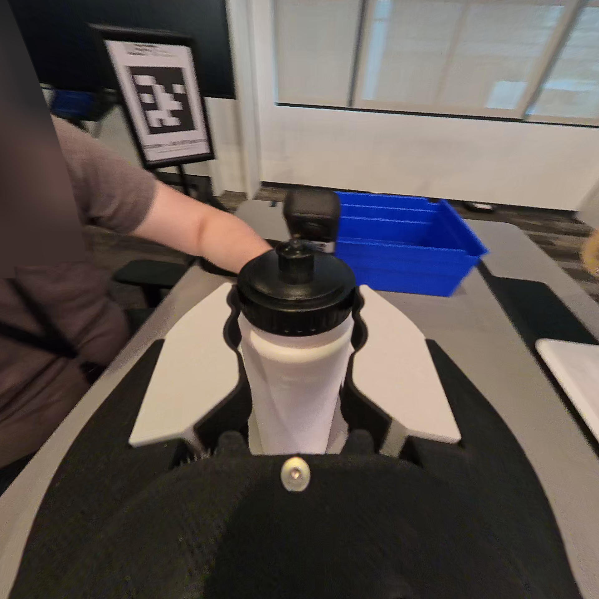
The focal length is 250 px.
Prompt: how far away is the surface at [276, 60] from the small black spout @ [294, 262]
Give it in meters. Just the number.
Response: 2.97

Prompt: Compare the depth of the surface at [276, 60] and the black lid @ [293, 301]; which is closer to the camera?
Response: black lid @ [293, 301]

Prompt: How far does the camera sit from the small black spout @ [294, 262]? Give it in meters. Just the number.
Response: 0.12

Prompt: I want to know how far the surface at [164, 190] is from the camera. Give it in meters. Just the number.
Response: 0.41

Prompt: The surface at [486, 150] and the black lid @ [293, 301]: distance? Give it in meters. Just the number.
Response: 3.23

